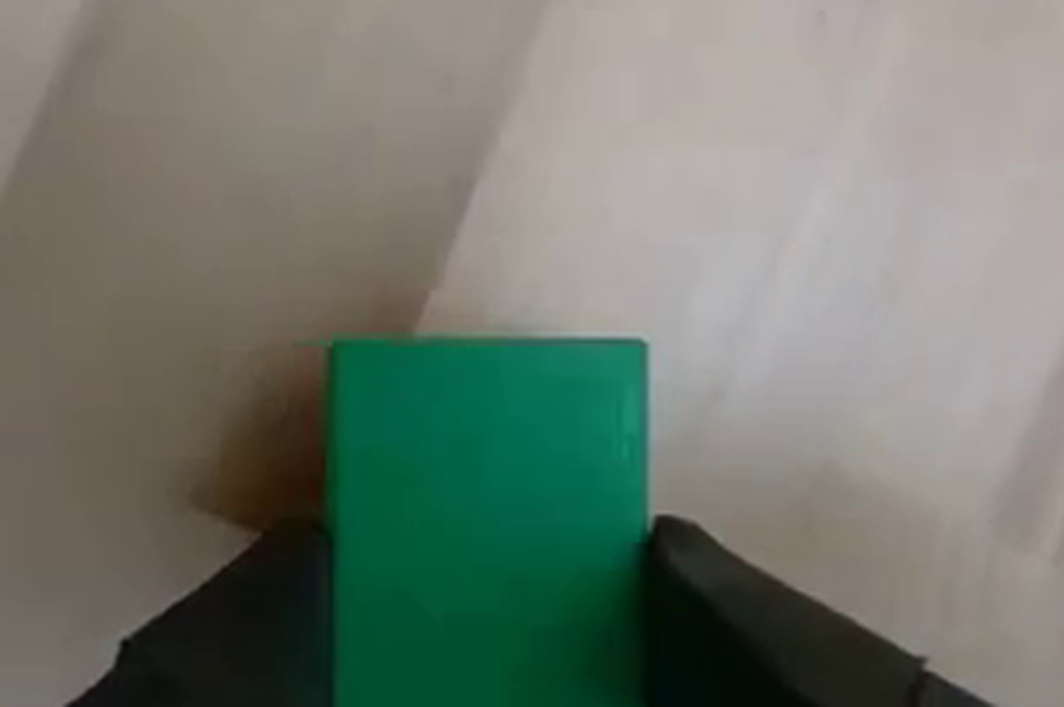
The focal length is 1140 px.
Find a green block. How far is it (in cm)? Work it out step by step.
Pixel: (484, 449)
Endpoints: (337, 547), (638, 547)
Size in pixels = 638 - 337 = 301 px
Physical size ~ 2.7 cm
Distance = focal length * physical size / size in pixels = 1140 * 2.7 / 301 = 10.2 cm
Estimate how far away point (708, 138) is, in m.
0.121
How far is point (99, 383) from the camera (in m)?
0.119
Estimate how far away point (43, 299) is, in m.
0.119
